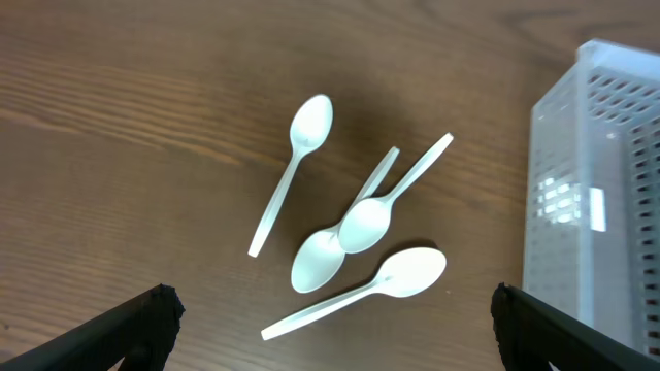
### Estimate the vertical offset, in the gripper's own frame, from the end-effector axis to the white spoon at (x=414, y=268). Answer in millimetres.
120mm down.

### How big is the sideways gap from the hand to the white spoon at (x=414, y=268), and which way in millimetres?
71mm right.

